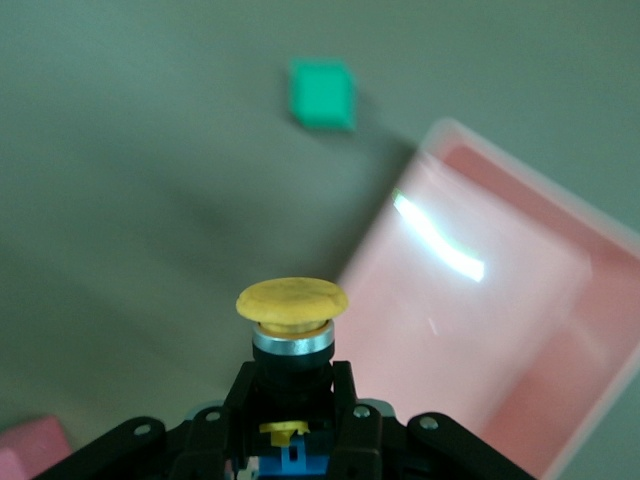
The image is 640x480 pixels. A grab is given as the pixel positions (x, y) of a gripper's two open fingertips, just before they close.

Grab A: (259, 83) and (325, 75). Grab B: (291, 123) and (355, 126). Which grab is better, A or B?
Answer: B

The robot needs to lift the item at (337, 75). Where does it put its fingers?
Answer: [[286, 102], [360, 103]]

